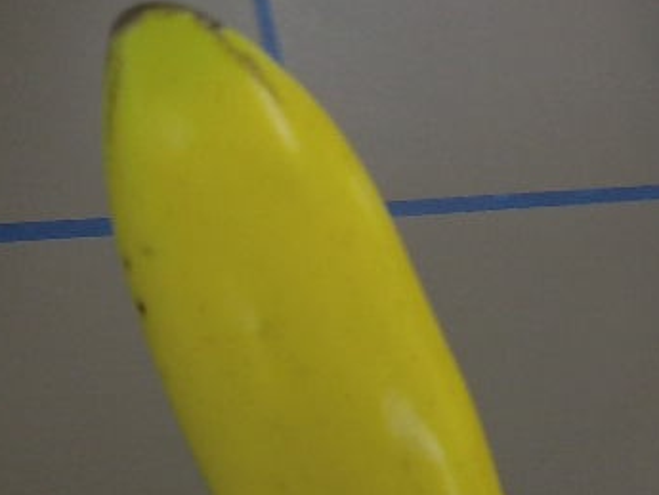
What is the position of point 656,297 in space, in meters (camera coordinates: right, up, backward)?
(0.207, -0.032, -0.558)

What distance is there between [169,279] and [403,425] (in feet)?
0.134

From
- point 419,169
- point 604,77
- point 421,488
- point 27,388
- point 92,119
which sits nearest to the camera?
point 421,488

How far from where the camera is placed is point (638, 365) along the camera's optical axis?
1.765 feet

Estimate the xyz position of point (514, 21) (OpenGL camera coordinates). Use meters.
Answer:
(0.125, 0.152, -0.596)

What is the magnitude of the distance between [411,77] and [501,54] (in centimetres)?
7.1

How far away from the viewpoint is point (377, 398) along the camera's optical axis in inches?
4.93

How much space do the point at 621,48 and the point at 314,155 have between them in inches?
21.20

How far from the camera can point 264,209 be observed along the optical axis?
13.0cm

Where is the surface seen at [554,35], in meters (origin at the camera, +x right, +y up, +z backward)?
(0.153, 0.144, -0.603)

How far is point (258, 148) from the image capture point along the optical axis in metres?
0.135

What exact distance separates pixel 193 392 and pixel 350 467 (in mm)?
27

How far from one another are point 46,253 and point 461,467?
0.364m

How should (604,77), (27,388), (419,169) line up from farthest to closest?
(604,77), (419,169), (27,388)

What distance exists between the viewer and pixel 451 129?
1.813 feet

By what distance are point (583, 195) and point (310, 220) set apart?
0.468 metres

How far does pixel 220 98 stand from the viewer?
5.46 inches

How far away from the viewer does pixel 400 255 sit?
141 millimetres

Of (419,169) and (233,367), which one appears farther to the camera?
(419,169)

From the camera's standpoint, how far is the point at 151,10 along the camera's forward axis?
0.507 feet

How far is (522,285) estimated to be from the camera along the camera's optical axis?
53.2 centimetres

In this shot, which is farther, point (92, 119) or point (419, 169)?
point (419, 169)
